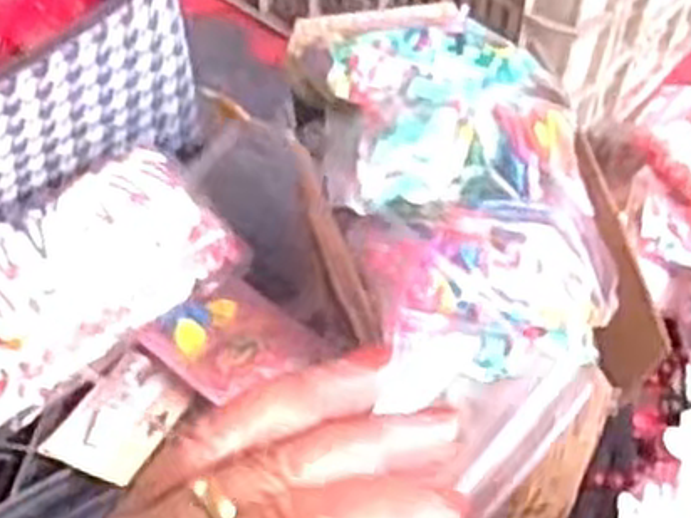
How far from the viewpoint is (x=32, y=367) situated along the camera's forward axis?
0.68 metres

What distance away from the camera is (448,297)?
2.160 feet

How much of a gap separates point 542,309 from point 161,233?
0.751 feet

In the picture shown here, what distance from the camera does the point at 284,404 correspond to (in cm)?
27.0

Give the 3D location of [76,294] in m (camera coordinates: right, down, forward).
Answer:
(-0.152, 0.021, 0.697)

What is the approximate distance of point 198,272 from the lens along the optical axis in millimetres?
745

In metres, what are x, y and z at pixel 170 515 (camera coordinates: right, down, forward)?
(-0.036, 0.053, 0.247)

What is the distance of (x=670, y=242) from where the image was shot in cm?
98.1

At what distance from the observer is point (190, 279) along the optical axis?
2.423 ft

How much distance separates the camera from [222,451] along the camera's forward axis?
0.26m

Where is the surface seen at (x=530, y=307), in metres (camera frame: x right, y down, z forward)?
(0.107, 0.028, 0.675)

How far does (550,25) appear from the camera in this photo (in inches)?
38.55

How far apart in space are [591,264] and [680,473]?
10.71 inches

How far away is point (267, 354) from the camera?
73.3 centimetres
